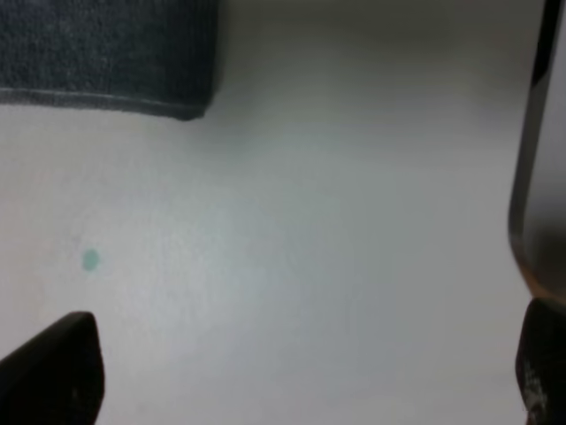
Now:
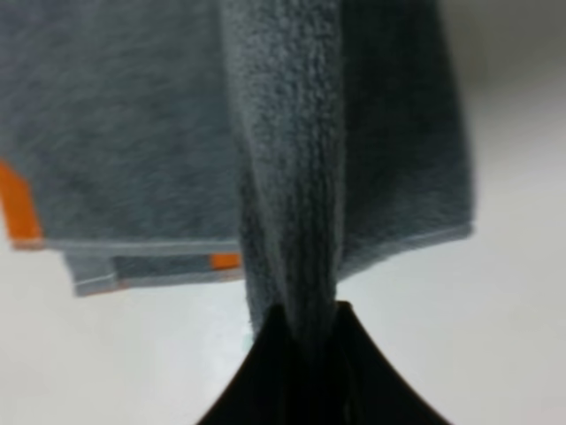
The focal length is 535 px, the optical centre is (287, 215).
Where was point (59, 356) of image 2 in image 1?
out of view
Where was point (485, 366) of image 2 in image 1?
[332, 283]
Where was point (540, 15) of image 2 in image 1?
out of view
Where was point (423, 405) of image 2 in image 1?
on the gripper
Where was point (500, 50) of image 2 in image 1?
out of view
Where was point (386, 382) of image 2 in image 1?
on the gripper
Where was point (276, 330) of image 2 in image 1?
on the gripper
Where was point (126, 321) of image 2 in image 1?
out of view
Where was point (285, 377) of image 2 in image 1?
on the gripper
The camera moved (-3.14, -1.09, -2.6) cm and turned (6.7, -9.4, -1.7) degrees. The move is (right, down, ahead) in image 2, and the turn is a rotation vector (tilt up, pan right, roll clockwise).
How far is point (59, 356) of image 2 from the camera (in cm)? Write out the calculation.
Match in image 1: out of view, so can't triangulate
Estimated depth: about 24.7 cm
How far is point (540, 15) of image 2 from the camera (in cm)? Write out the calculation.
Match in image 1: out of view, so can't triangulate
Estimated depth: about 19.6 cm
